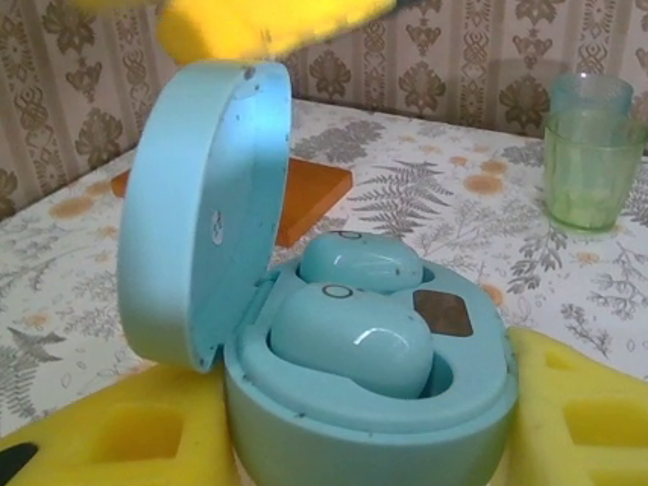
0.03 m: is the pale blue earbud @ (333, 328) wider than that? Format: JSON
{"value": false}
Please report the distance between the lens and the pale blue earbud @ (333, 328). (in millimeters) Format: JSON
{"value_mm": 72}
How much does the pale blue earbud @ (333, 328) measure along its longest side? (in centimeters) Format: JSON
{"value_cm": 2.0}
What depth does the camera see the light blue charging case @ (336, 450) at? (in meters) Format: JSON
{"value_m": 0.062}
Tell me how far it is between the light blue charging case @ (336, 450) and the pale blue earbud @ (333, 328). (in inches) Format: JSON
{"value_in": 0.5}
